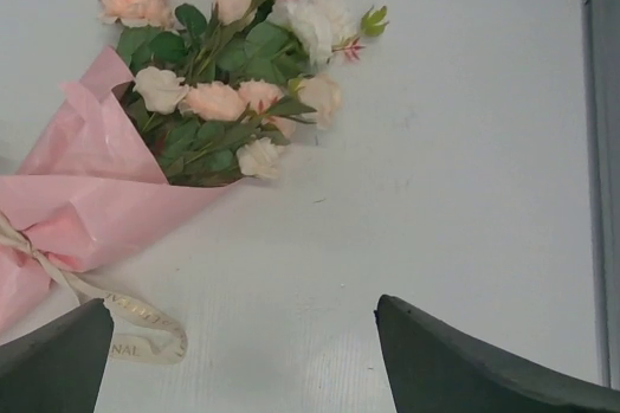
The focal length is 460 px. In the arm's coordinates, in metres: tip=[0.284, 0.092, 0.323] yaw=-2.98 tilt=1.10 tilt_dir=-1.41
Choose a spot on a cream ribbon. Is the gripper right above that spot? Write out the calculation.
Cream ribbon: at (129, 346)
Where the gripper would land: (246, 335)
Gap right in the picture: about -0.116 m
Gap up in the picture: about -0.010 m
Picture right, in the arm's axes = (cos(yaw), sin(yaw)) = (cos(-2.98), sin(-2.98)) = (-0.987, -0.161)
Picture up, in the arm's axes = (-sin(yaw), cos(yaw)) = (0.161, -0.987)
Move = gap right * picture right + gap up * picture up = -0.116 * (-0.987, -0.161) + (-0.010) * (0.161, -0.987) = (0.113, 0.029) m
Target = tip + move = (0.284, 0.092) + (0.113, 0.029) = (0.397, 0.121) m
Distance to move = sqrt(0.113^2 + 0.029^2) = 0.117 m
Lined up (within 0.02 m)? 0.117 >= 0.02, so no
